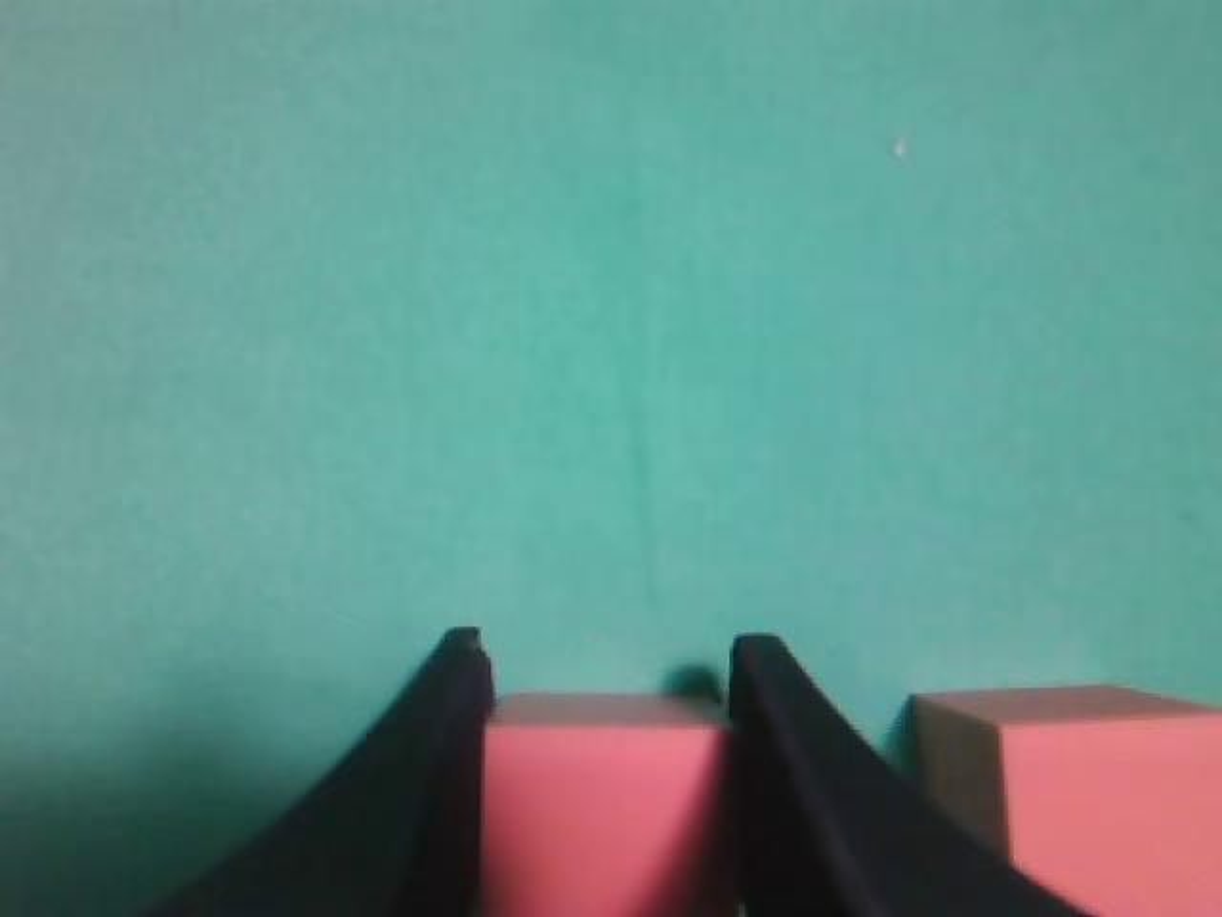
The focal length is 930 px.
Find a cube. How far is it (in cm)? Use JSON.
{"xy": [604, 784], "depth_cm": 10.6}
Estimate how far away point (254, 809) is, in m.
0.13
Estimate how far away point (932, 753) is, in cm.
13.2
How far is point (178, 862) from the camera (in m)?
0.13
